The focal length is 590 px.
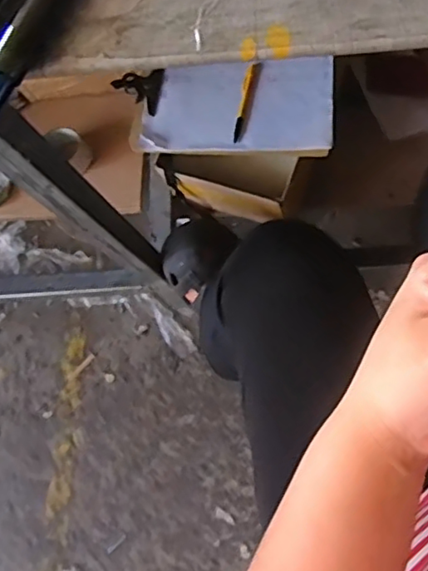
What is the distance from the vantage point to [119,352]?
3.755 feet

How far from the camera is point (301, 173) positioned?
0.968 metres

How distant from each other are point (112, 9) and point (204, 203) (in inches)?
24.38

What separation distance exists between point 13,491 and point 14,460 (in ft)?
0.154

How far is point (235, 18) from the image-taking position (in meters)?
0.330

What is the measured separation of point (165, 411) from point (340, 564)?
835mm

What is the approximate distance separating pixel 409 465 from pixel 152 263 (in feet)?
2.068

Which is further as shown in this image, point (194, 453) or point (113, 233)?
point (194, 453)

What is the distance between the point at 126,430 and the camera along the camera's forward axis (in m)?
1.108

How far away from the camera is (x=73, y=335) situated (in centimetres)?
117.0

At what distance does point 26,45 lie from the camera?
34.6cm

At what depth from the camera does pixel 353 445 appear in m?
0.271

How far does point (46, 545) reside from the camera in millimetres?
1084

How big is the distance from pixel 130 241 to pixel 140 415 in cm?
41.5

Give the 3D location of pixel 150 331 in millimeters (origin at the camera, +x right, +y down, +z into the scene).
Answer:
(-107, 75, 1139)

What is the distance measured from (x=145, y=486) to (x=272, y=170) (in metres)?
0.568

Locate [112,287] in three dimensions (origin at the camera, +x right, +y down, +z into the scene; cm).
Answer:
(-15.4, -0.5, 99.0)

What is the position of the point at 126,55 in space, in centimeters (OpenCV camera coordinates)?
(-5.0, -13.5, 34.0)

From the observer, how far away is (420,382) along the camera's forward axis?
246 mm
